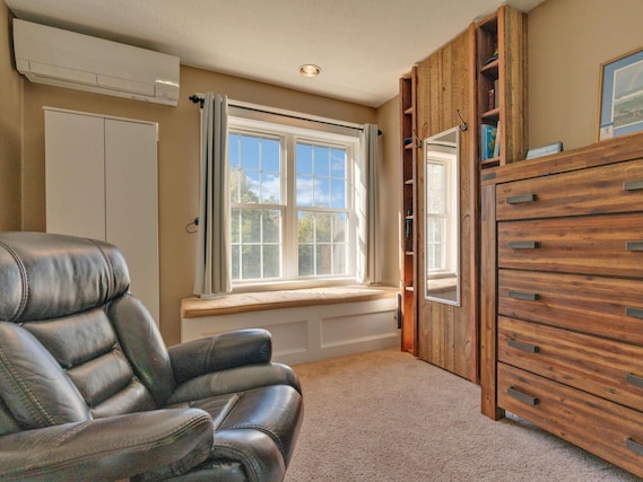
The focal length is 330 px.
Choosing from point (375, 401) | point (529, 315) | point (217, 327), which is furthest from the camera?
point (217, 327)

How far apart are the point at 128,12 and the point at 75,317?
2.11 m

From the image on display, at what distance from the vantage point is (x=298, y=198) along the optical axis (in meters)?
3.49

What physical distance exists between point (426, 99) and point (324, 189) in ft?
4.47

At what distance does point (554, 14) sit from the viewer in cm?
207

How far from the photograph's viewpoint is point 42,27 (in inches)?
89.1

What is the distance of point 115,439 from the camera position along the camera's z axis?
743 millimetres

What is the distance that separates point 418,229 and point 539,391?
151cm

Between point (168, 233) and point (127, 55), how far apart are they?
1358mm

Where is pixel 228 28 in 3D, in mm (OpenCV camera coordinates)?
(-661, -1522, 2391)

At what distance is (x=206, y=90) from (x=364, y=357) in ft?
9.08

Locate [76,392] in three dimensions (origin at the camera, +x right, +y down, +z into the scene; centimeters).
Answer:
(-74, 46, 102)

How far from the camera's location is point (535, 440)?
5.39 ft

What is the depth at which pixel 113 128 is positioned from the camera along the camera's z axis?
7.94 feet

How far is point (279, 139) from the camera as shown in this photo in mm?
3401

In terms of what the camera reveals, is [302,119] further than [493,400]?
Yes

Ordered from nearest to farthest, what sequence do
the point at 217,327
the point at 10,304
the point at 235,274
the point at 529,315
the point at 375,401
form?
the point at 10,304, the point at 529,315, the point at 375,401, the point at 217,327, the point at 235,274

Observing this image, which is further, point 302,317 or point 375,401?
point 302,317

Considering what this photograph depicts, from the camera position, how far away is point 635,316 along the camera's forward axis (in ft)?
4.16

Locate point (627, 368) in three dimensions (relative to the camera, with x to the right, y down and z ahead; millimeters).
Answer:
(1241, 518, 1297)

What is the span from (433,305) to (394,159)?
1.62 metres

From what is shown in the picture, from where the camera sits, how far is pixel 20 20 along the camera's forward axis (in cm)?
223

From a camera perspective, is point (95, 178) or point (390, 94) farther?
point (390, 94)
